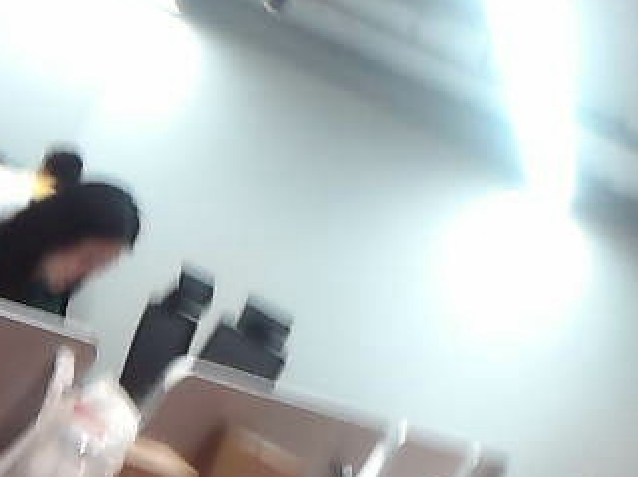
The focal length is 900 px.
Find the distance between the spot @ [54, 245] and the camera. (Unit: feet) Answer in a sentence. It's 7 ft away.
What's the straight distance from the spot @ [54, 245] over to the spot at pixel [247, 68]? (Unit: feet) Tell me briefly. 13 ft or so.
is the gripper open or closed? can't tell, the gripper isn't clearly visible
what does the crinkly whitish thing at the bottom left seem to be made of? clear or whitish plastic
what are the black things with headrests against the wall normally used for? sitting on
